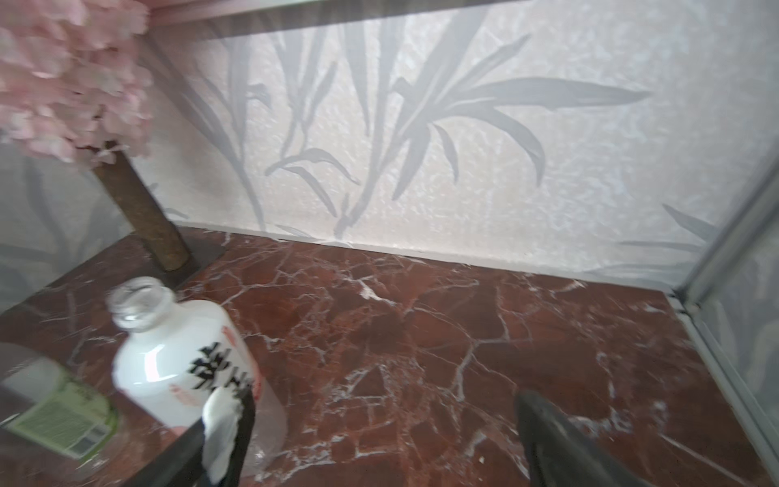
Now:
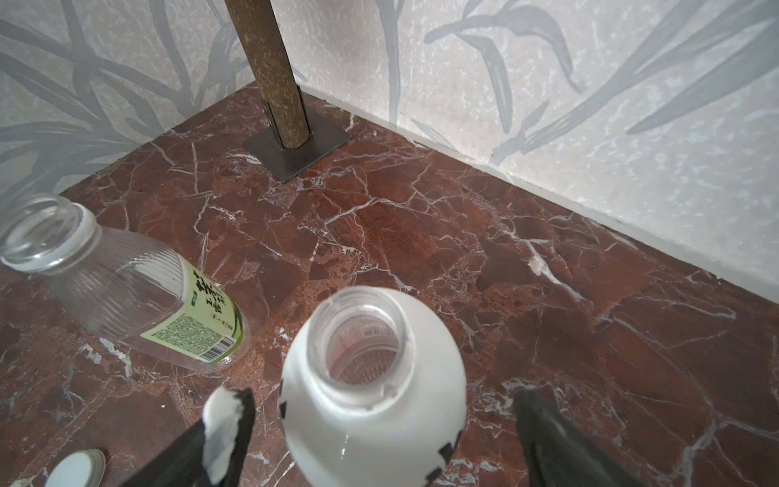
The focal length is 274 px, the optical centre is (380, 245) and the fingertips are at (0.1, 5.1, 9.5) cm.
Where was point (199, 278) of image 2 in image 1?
[69, 375]
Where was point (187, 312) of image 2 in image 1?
[55, 398]
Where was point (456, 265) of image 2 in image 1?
[311, 311]
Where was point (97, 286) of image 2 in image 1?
out of view
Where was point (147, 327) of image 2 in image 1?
[14, 417]
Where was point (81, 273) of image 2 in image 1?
out of view
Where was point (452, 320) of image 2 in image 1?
[308, 350]
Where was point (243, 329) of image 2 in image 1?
[120, 425]
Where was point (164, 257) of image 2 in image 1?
[31, 365]
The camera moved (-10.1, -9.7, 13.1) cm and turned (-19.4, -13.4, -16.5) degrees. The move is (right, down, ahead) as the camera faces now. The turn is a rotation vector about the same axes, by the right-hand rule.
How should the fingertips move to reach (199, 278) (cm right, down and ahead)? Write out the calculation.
Match in image 1: (69, 375)
Lens distortion: small, but non-square pixels can throw off triangulation
Estimated depth ≈ 23.5 cm
Right of the camera = (x - centre x) * depth / focal length = (199 - 380) * 23.5 / 274 = -15.5 cm
Down from the camera = (y - centre y) * depth / focal length = (278 - 245) * 23.5 / 274 = 2.8 cm
Offset = (right, down, depth) - fingertips = (-15.5, 2.8, 23.5) - (0.1, 5.1, 9.5) = (-15.6, -2.3, 14.0) cm
If I closed now, would that point be between the fingertips? no
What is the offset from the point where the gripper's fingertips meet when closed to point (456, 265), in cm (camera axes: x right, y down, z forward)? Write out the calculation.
Match in image 1: (311, 311)
Lens distortion: small
Without the rotation = (311, 311) rotated by (19.4, 13.4, 16.5) degrees = (375, 205)
Shift in x = 375 - 456 = -81 px
Pixels from centre = 375 - 380 = -5 px
Depth = (focal length * move right - pixels from centre * move ahead) / shift = (274 * (-10.1) - (-5) * 13.1) / (-81) = (-2767.4 - (-65.5)) / (-81) = -2701.9 / (-81) = 33.4 cm
Right of the camera = (x - centre x) * depth / focal length = (456 - 380) * 33.4 / 274 = 9.3 cm
Down from the camera = (y - centre y) * depth / focal length = (265 - 245) * 33.4 / 274 = 2.4 cm
Offset = (right, down, depth) - fingertips = (9.3, 2.4, 33.4) - (0.1, 5.1, 9.5) = (9.2, -2.7, 23.9) cm
If I closed now, would that point be between the fingertips? no
